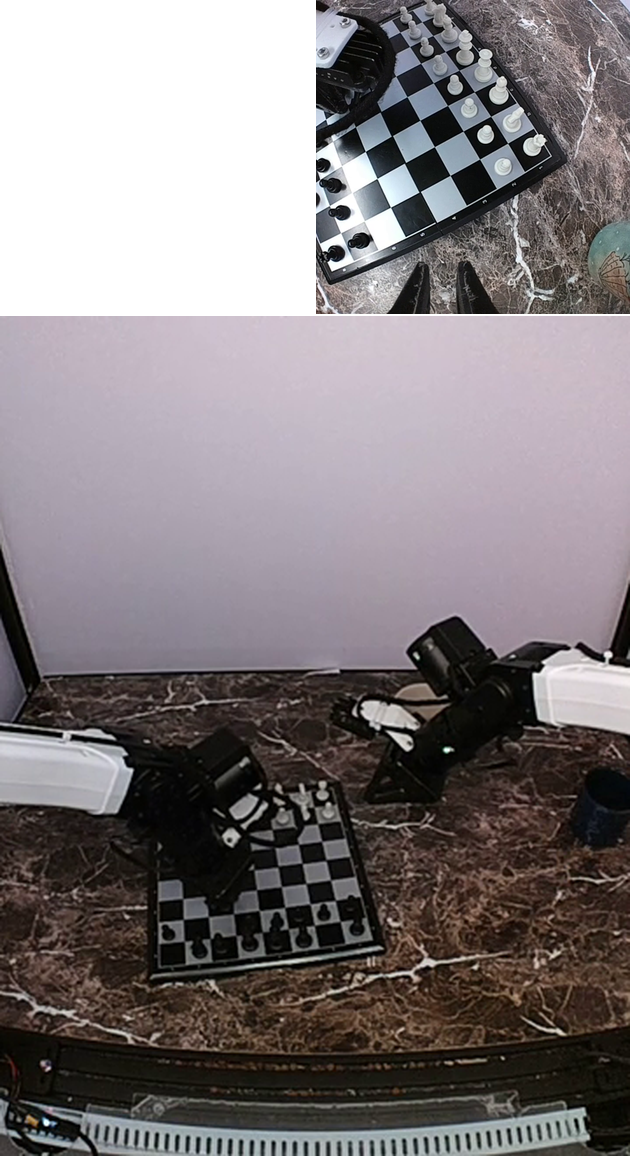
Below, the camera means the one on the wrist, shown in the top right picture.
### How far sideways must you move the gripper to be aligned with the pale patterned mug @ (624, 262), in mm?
For the pale patterned mug @ (624, 262): 144 millimeters to the right.

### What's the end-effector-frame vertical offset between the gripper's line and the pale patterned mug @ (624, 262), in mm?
40 millimeters down in the tool frame.

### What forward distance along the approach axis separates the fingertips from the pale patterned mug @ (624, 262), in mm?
13 millimeters forward.

